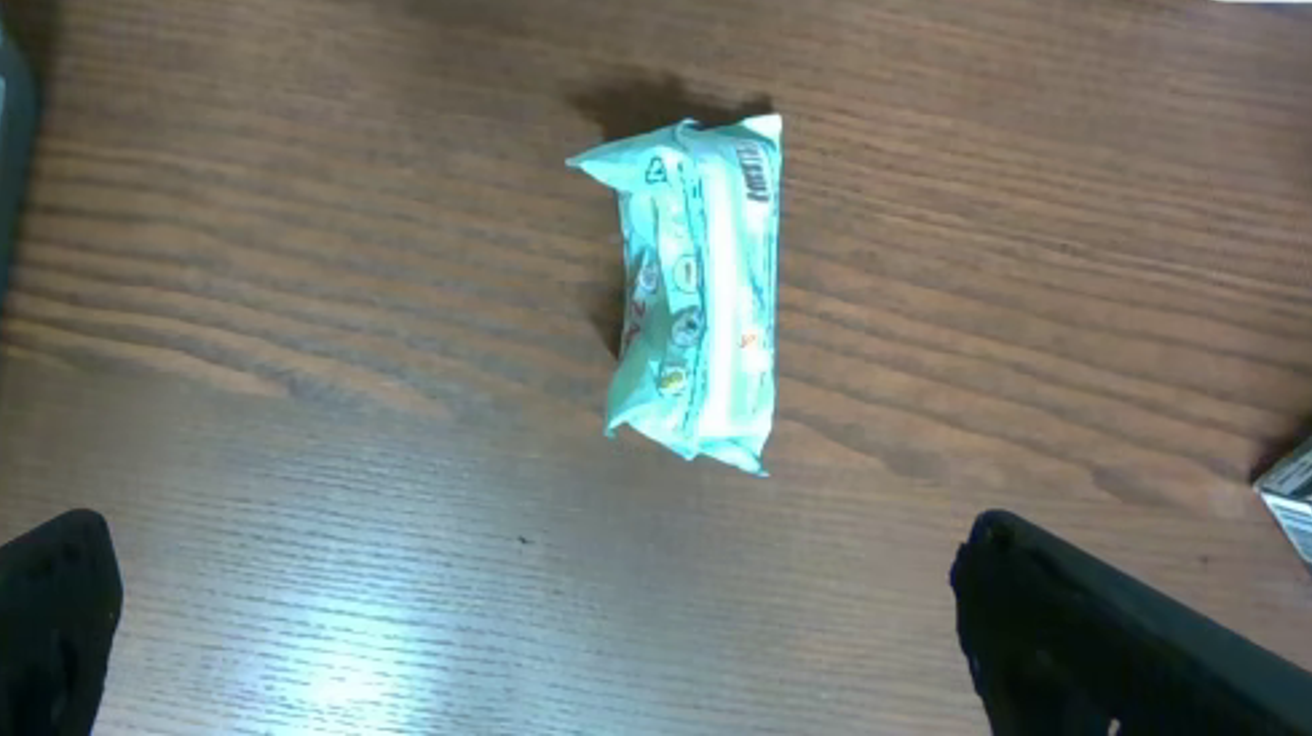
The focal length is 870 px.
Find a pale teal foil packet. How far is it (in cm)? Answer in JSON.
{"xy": [692, 175], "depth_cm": 28.3}
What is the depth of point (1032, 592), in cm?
7.8
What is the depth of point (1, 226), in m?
0.29
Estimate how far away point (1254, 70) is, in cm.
33.9
